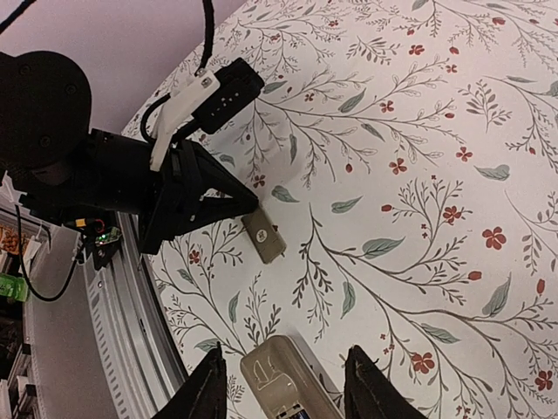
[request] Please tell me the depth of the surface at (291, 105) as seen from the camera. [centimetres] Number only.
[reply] 30.6
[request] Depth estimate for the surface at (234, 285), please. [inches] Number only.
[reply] 10.2
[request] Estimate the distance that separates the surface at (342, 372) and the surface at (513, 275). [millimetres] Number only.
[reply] 136
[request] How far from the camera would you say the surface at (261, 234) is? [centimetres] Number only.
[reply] 26.5
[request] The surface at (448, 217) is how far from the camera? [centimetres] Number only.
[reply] 18.8
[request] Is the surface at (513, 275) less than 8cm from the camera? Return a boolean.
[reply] false
